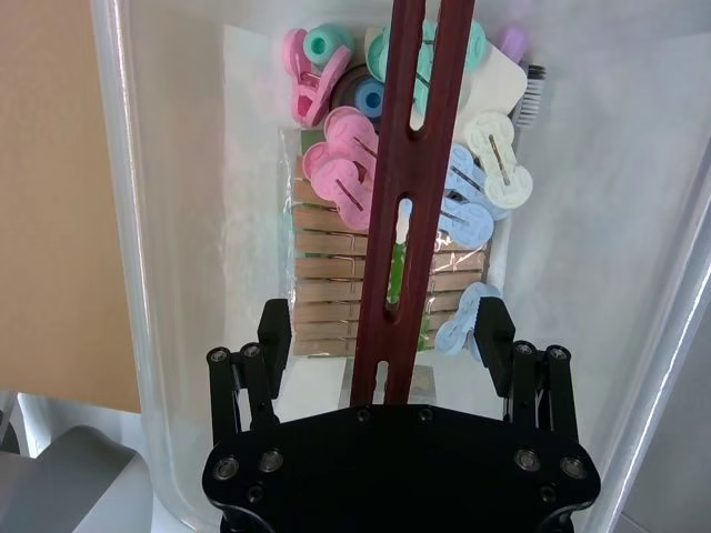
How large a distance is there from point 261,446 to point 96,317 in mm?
349

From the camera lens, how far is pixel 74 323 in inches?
15.73

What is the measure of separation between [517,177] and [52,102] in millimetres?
339

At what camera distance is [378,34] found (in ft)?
0.761

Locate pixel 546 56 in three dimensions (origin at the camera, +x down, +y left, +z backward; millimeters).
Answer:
(-121, -111, -248)

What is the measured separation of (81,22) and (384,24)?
223 mm

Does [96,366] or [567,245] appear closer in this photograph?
[567,245]

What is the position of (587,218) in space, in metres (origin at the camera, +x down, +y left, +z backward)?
(-0.031, -0.147, -0.271)

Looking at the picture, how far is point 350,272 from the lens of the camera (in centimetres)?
28.2

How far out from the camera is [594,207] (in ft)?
0.872

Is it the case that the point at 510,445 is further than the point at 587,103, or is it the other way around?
the point at 587,103

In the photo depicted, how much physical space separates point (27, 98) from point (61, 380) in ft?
0.862

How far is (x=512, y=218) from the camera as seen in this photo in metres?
0.290

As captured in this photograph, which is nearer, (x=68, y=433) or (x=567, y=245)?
(x=567, y=245)

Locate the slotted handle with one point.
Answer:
[406, 167]

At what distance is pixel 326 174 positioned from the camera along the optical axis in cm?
24.1

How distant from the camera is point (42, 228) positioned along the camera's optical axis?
367 mm

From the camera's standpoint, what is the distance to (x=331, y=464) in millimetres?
111
